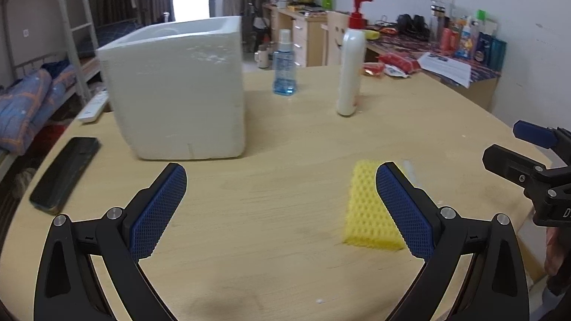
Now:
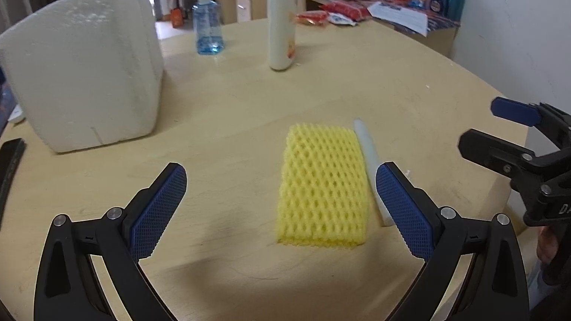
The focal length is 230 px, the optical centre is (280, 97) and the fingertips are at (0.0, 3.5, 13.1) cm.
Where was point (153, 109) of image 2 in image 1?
[243, 136]
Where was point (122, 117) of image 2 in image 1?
[220, 139]
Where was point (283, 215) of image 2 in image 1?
[350, 222]
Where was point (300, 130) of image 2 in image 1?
[364, 165]
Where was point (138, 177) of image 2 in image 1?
[230, 188]
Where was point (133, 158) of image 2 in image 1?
[225, 174]
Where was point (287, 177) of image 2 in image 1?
[354, 196]
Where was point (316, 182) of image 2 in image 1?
[375, 201]
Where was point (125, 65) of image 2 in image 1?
[234, 99]
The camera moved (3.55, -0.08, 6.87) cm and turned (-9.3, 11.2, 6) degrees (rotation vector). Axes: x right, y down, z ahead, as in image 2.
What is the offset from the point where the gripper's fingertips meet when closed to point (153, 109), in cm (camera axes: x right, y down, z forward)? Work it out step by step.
Same point in image 1: (243, 136)
Lens distortion: too large to triangulate
Depth ≈ 22.4 cm
Right of the camera ≈ -13.9 cm
Down from the camera ≈ 1.3 cm
From the fingertips = (right, down, depth) − fingertips = (-13.9, 1.3, 22.4) − (0.0, 3.5, 13.1) = (-13.9, -2.2, 9.3) cm
Between the fingers? no
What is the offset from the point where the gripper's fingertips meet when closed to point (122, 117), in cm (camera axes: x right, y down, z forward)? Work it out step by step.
Same point in image 1: (220, 139)
Lens distortion: too large to triangulate
Depth ≈ 18.9 cm
Right of the camera ≈ -15.7 cm
Down from the camera ≈ 2.0 cm
From the fingertips = (right, down, depth) − fingertips = (-15.7, 2.0, 18.9) − (0.0, 3.5, 13.1) = (-15.7, -1.5, 5.8) cm
Between the fingers? no
